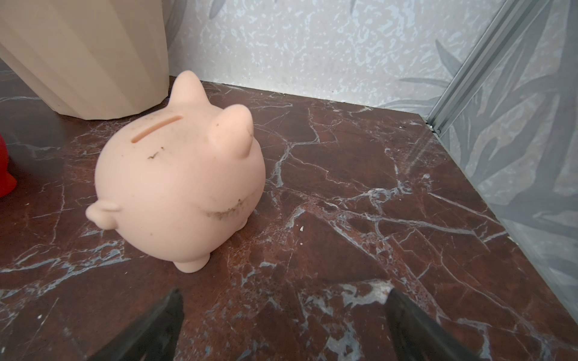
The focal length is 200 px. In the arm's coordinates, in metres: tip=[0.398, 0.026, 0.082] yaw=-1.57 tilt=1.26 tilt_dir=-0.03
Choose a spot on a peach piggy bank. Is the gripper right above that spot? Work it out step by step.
Peach piggy bank: pixel (179, 174)
Where the gripper would land: (271, 334)
Gap right in the image ≈ -0.061 m
Gap up in the image ≈ 0.050 m
Image right, in the arm's axes = (cos(yaw), sin(yaw)) = (cos(-1.57), sin(-1.57)) = (0.001, -1.000)
Image up, in the arm's axes = (-sin(yaw), cos(yaw)) = (1.000, 0.001)
Move = gap right × image right + gap up × image up = -0.061 × (0.001, -1.000) + 0.050 × (1.000, 0.001) = (0.050, 0.061) m
New position = tip + move = (0.398, 0.026) + (0.050, 0.061) = (0.448, 0.087) m
Length of the move = √(0.050² + 0.061²) = 0.079 m
Lined up (within 0.02 m)? 0.079 ≥ 0.02, so no
